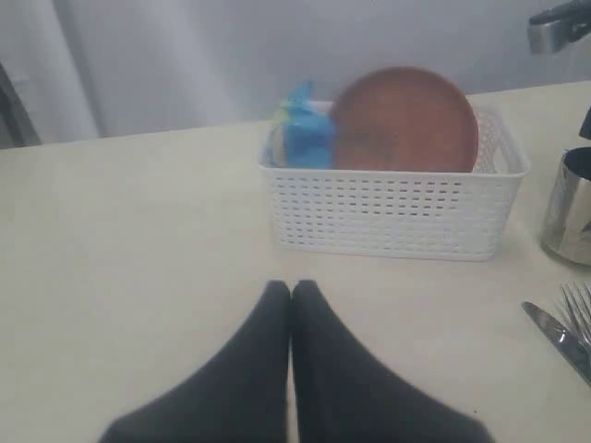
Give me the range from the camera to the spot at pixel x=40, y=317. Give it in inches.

14.6 in.

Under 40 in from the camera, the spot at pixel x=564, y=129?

Yes.

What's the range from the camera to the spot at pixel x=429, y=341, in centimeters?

32.6 cm.

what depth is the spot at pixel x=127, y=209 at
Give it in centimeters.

49.4 cm.

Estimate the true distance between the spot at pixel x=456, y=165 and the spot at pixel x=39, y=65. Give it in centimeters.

65.9 cm.

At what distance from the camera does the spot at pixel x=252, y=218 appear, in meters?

0.467 m.

